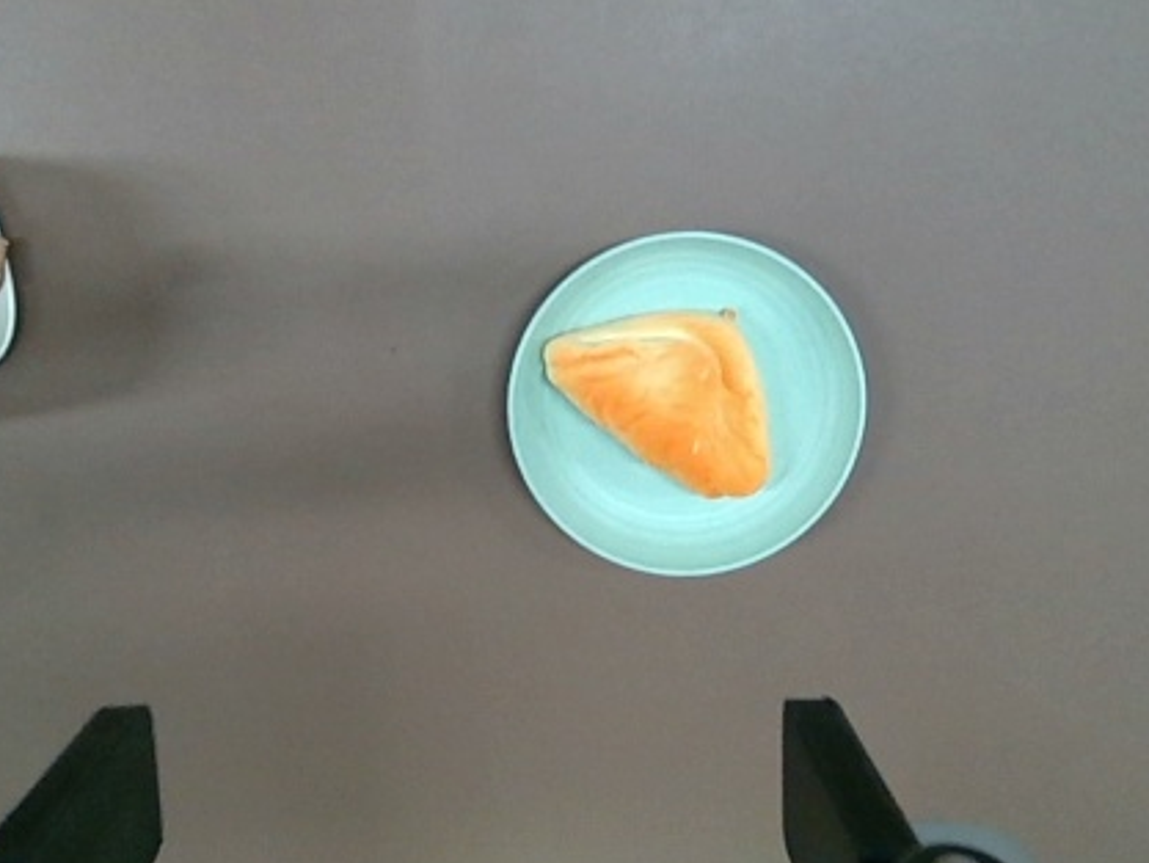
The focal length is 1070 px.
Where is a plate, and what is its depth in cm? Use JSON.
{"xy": [618, 505], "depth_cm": 62.0}
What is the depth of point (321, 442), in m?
0.628
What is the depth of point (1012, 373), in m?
0.605
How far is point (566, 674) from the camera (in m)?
0.653
